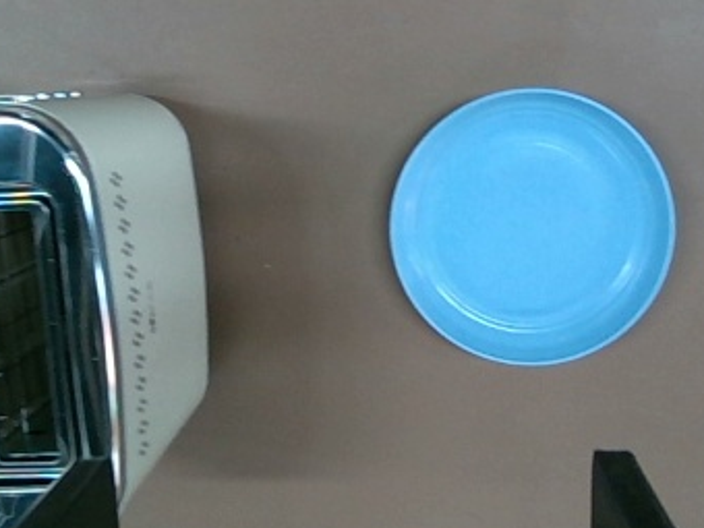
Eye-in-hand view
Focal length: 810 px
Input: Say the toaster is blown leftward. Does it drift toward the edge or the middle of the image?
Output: the edge
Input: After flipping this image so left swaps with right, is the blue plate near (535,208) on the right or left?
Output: left
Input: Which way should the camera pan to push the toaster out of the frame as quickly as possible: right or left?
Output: right
